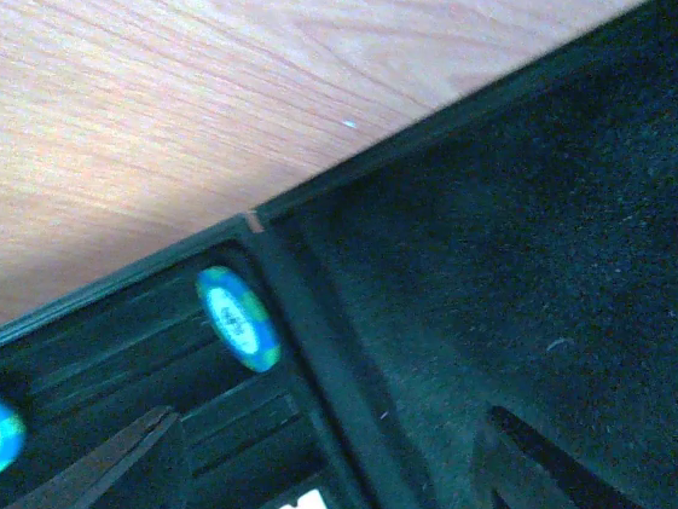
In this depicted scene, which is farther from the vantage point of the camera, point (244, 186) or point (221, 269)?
point (244, 186)

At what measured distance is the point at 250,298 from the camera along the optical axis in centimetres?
15.3

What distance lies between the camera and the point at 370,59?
199 millimetres

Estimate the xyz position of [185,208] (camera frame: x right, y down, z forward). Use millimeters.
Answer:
(-59, -18, 179)

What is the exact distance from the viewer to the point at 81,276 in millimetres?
170

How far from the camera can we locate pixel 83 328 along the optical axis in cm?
16.0

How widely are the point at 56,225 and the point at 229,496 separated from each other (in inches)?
4.59

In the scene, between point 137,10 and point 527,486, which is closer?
point 527,486

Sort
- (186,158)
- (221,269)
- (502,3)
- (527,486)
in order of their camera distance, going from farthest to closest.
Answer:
(502,3) → (186,158) → (221,269) → (527,486)

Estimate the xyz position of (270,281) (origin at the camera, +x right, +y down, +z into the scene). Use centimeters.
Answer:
(-2.3, 0.9, 15.6)

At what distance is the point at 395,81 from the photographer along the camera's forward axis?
20.2 centimetres

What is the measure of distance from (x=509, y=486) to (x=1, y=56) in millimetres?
200

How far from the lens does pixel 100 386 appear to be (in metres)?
0.16

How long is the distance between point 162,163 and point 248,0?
73 millimetres

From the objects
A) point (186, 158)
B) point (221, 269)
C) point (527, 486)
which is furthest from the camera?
point (186, 158)

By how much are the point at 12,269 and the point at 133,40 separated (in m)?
0.09

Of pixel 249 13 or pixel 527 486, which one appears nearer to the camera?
pixel 527 486

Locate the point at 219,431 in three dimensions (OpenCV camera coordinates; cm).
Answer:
(-4.5, 6.6, 17.4)

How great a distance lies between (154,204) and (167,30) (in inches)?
2.59

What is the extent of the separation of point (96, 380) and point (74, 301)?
1.28 inches

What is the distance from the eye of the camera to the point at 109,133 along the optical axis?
0.17m

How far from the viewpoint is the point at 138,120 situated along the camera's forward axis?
0.572ft

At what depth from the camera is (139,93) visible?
0.17 metres
